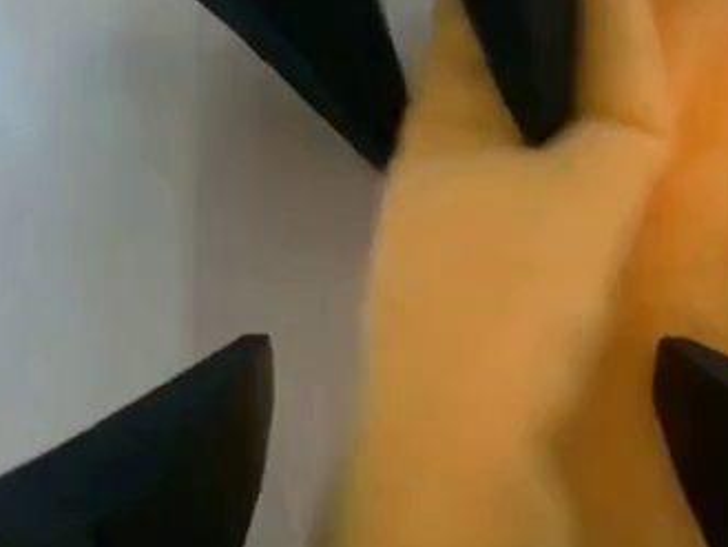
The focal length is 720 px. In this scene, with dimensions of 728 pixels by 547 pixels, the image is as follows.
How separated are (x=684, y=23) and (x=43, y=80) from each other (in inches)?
6.31

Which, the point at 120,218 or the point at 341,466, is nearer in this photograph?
the point at 341,466

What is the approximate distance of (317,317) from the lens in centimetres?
14.6

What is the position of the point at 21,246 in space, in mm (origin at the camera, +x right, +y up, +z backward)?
(-81, 6, -173)

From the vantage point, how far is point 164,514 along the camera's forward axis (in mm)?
71

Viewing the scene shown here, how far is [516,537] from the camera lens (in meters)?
0.109

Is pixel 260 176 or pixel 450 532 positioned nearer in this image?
pixel 450 532

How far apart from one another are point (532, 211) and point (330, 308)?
45 mm

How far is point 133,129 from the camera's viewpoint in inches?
7.06

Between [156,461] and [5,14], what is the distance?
7.43 inches

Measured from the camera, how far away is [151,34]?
191mm

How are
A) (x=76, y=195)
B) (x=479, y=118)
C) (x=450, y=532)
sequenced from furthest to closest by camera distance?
(x=76, y=195)
(x=479, y=118)
(x=450, y=532)

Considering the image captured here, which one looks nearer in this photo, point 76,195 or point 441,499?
point 441,499

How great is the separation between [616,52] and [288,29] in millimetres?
64

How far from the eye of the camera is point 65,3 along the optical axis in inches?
8.10

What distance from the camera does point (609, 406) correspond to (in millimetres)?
120

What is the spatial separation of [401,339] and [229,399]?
0.146 ft

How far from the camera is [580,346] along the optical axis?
0.381 ft

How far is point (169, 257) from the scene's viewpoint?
0.161 metres

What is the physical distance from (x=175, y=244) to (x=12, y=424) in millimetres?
50

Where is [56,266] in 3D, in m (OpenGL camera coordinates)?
(-0.070, 0.002, -0.168)

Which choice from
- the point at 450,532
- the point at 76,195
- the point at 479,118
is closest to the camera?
the point at 450,532

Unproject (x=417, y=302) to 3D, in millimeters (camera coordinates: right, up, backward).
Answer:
(9, -5, -126)
